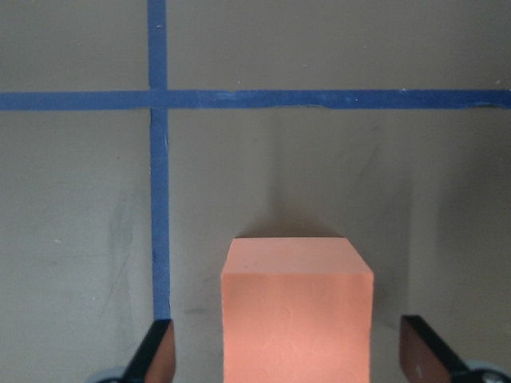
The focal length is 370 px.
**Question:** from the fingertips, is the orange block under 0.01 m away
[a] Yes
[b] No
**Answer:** [b]

